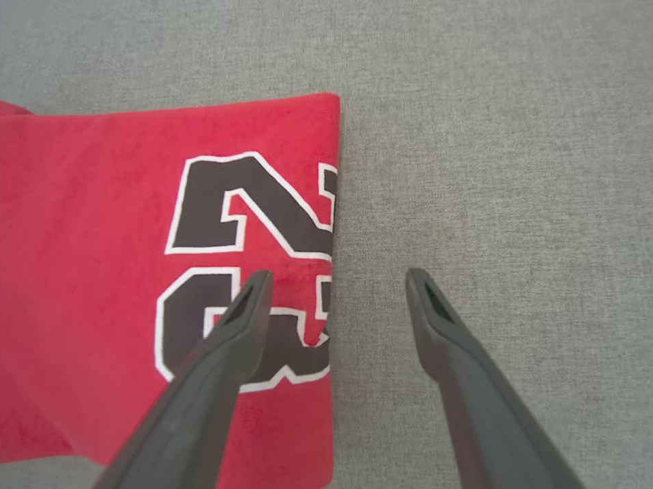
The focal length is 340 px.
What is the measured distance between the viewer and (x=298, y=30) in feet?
0.61

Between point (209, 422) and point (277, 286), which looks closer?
point (209, 422)

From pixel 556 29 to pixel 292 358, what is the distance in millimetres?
199

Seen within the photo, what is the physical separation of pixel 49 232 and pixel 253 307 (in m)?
0.12

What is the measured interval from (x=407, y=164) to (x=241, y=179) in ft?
0.24

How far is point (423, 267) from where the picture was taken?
5.63 inches

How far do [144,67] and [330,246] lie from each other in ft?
0.53

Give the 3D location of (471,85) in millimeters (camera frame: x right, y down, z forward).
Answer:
(69, -76, 158)

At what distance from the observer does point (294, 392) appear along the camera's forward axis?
12.0cm

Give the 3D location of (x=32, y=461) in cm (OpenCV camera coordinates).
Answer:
(-14.4, 10.6, 15.5)

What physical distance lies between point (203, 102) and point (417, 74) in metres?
0.11

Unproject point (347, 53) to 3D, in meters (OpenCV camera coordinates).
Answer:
(0.011, -0.098, 0.176)

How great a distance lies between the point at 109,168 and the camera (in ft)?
0.50

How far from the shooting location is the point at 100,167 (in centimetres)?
15.3

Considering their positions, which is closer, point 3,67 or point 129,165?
point 129,165

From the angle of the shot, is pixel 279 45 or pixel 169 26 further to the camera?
pixel 169 26

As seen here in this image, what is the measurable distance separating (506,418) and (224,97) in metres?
0.19

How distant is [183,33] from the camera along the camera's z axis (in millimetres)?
202

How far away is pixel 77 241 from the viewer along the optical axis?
0.14 m

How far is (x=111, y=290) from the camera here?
0.14 m

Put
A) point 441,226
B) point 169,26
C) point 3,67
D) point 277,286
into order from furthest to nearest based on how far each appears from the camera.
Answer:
point 3,67
point 169,26
point 441,226
point 277,286

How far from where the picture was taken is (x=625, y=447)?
114 millimetres

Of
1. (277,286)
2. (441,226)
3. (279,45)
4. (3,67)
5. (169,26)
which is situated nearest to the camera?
(277,286)
